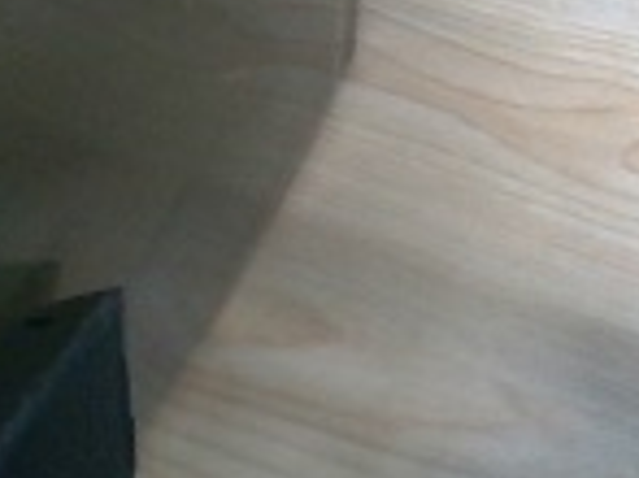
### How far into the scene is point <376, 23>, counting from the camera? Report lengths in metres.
0.194 metres

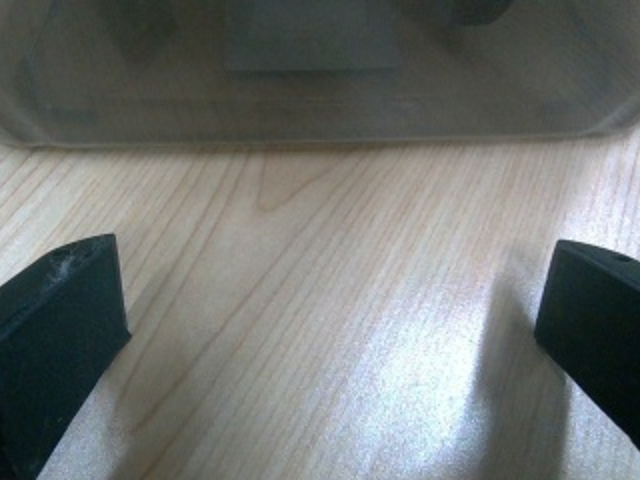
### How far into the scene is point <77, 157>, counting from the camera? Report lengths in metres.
0.112 metres

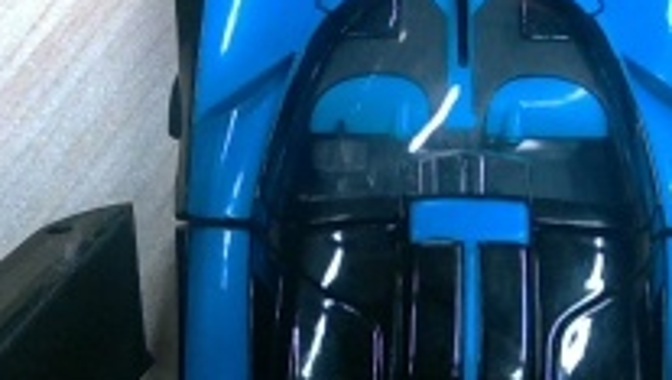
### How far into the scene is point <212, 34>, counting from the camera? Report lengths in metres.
0.081 metres

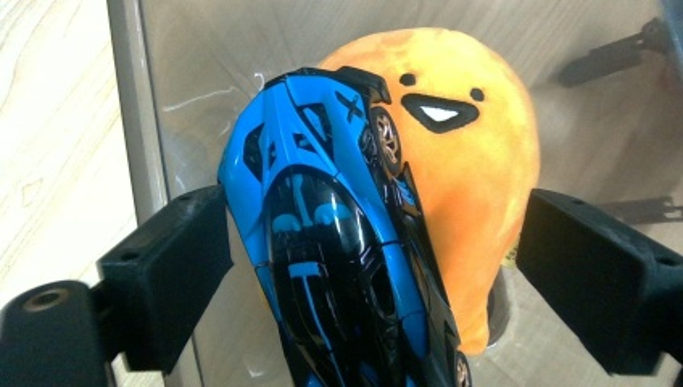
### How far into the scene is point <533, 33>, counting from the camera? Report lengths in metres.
0.232 metres

